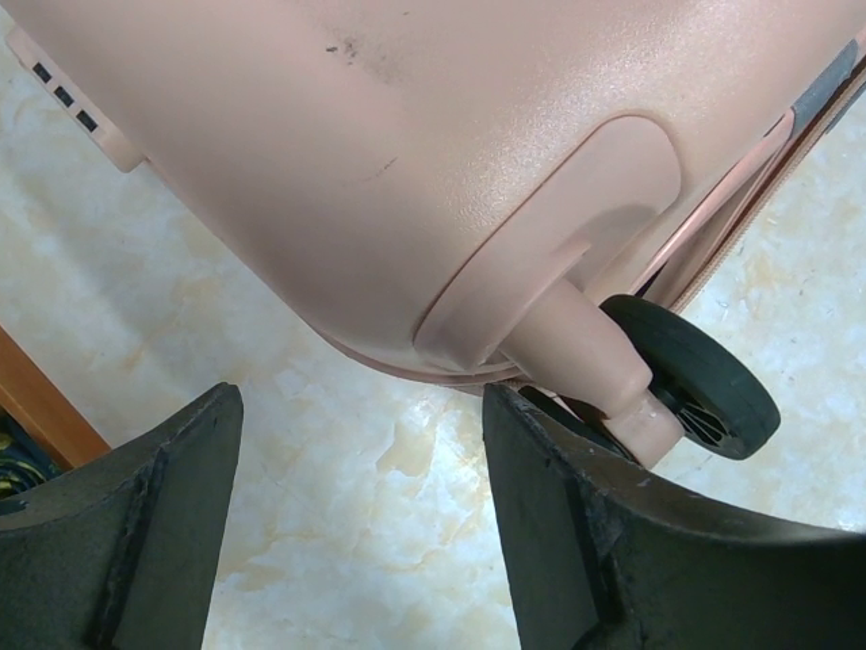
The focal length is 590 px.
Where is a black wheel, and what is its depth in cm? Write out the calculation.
Pixel: (697, 373)
Opposite edges: (633, 297), (756, 451)
Size in pixels = sqrt((756 - 633)**2 + (451 - 297)**2) = 197 px
Real size ~ 4.9 cm
Depth = focal length * real size / size in pixels = 590 * 4.9 / 197 = 14.7 cm
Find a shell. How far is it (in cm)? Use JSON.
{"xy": [426, 149], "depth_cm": 12.8}
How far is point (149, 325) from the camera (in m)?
0.34
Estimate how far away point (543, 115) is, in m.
0.13
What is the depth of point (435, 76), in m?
0.13
